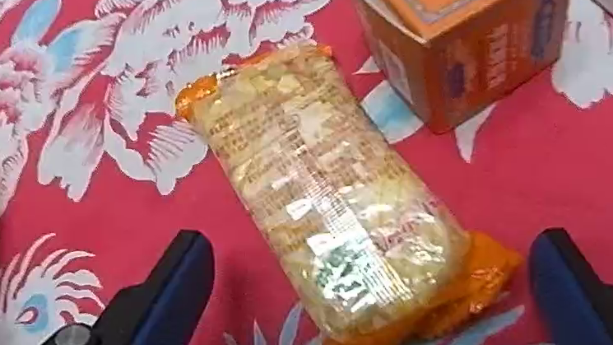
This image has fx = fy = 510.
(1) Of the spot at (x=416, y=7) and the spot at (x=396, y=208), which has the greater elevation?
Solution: spot at (x=416, y=7)
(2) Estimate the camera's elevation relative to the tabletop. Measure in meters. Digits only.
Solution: 0.129
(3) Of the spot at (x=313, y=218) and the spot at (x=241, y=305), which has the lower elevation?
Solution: spot at (x=241, y=305)
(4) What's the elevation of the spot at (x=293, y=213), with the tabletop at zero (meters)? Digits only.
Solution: 0.021
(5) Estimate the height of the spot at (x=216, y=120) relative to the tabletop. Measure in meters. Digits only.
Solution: 0.018
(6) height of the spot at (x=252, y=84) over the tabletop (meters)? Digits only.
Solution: 0.018
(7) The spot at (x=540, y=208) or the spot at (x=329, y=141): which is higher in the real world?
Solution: spot at (x=329, y=141)
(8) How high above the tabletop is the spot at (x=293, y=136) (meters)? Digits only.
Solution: 0.021
